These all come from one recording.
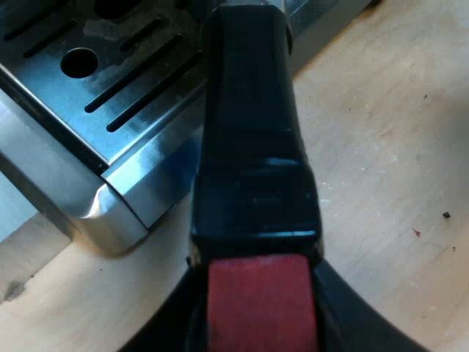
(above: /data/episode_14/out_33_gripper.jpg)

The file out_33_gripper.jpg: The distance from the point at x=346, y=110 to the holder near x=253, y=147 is 22 cm.
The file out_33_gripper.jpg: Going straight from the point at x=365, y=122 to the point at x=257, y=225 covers 23 cm.
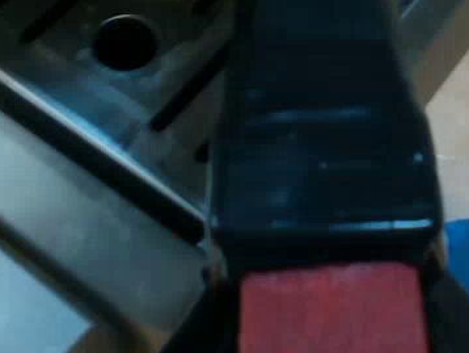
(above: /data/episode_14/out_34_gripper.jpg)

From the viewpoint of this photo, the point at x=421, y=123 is 9 cm away.
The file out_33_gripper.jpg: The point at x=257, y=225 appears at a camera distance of 9 cm.
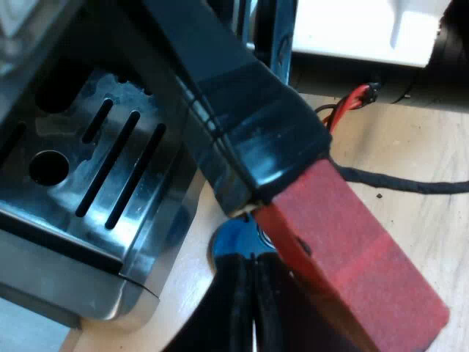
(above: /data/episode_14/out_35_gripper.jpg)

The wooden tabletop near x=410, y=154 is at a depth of 35 cm.
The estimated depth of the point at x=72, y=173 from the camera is 23 cm.
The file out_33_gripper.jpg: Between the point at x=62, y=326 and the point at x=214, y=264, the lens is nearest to the point at x=214, y=264.
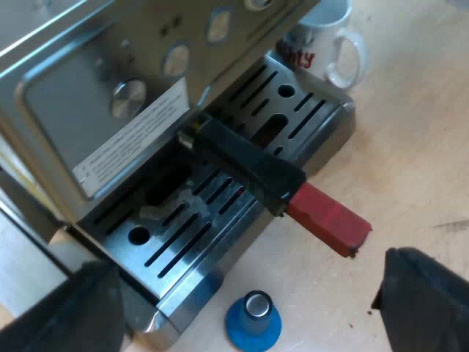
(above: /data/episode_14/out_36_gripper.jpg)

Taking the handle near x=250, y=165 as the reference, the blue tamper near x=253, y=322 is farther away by 9 cm.
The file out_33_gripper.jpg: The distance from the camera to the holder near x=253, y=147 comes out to 10 cm.
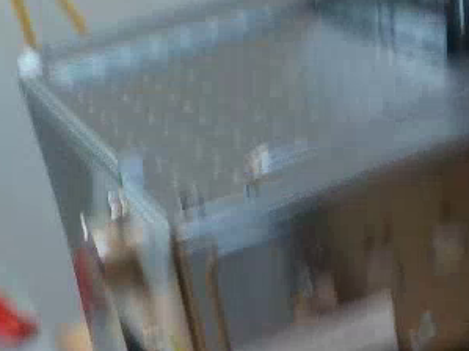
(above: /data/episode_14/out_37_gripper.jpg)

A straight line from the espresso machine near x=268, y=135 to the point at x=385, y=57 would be 10 cm long.
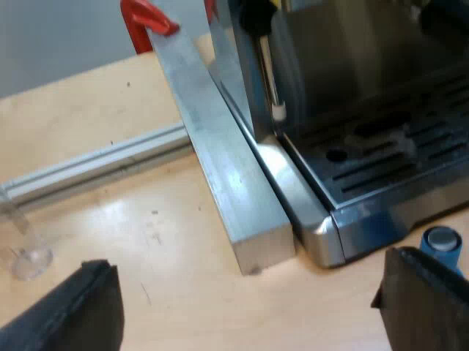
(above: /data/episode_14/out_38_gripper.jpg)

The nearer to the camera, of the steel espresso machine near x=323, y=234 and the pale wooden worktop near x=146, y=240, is the steel espresso machine.
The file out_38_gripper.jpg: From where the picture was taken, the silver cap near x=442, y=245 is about 30 cm away.
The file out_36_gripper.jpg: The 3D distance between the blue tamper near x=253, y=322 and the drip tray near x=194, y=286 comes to 6 cm.
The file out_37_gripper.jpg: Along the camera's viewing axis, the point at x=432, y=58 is 48 cm out.
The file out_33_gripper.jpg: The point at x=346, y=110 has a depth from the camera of 30 cm.
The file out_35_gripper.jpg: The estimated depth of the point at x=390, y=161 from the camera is 34 cm.
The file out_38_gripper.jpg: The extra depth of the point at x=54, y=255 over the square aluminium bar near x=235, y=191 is 6 cm.
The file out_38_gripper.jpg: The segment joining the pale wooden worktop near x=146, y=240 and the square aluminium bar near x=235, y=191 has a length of 11 cm.
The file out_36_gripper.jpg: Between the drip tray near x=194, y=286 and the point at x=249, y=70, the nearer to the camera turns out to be the drip tray near x=194, y=286.
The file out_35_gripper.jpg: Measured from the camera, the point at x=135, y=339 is 26 cm away.
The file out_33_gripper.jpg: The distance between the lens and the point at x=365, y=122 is 30 cm.
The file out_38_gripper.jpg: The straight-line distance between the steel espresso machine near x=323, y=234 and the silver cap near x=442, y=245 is 9 cm.
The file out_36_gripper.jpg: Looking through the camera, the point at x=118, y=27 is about 17 cm away.
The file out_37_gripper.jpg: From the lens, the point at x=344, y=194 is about 36 cm away.
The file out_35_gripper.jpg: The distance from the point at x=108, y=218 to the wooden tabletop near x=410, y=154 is 24 cm.
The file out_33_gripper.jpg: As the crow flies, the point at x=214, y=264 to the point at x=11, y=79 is 19 cm.
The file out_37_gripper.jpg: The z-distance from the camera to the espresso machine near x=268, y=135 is 42 cm.
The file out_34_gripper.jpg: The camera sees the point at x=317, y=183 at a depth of 9 cm.
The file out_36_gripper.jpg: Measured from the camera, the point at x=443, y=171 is 50 cm away.
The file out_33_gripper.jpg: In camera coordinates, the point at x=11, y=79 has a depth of 23 cm.
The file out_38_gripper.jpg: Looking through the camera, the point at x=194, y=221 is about 45 cm away.
